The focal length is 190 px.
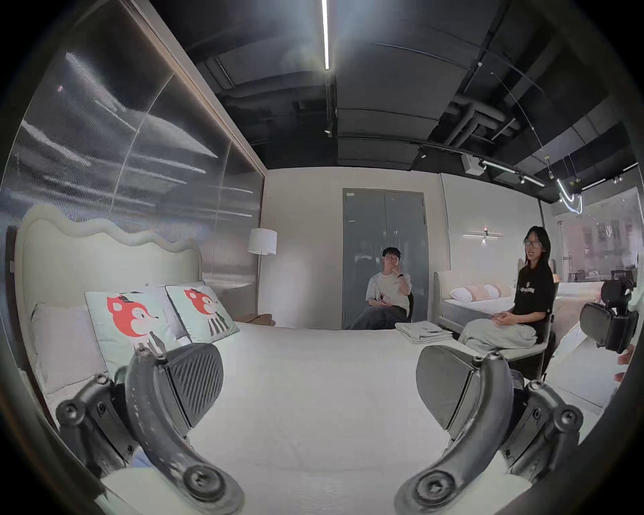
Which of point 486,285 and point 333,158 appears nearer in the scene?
point 486,285

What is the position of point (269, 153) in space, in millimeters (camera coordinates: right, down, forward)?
(-1023, -2018, 3257)

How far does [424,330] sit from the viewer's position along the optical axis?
109.7 cm

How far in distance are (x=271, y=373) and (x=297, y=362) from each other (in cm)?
15.5

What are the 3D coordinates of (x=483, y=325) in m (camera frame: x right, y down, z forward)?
(1.042, 0.441, 0.889)

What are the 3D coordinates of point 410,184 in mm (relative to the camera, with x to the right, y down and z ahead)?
(1547, -1284, 2997)

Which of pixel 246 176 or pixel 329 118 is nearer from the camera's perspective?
pixel 329 118

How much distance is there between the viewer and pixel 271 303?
2.960 m

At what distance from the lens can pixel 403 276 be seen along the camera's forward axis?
1.899 meters

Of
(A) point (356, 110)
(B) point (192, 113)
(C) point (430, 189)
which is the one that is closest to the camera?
(B) point (192, 113)

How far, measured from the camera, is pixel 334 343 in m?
1.070

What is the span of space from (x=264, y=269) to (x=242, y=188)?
1314 millimetres

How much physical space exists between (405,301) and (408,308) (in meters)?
0.079

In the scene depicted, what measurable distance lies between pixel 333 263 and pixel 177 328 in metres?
2.368

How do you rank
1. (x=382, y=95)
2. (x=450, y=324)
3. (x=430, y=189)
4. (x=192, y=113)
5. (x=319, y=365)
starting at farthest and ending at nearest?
1. (x=430, y=189)
2. (x=450, y=324)
3. (x=382, y=95)
4. (x=192, y=113)
5. (x=319, y=365)

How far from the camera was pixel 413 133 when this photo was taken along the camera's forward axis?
2.064 m

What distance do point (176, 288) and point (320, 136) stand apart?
3465 millimetres

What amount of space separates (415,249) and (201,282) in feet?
9.789

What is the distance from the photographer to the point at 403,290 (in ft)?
5.949

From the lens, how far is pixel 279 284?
2982 mm

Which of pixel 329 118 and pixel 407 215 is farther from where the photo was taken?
pixel 407 215

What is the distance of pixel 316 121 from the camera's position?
3004 mm

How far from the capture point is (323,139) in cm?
316.8
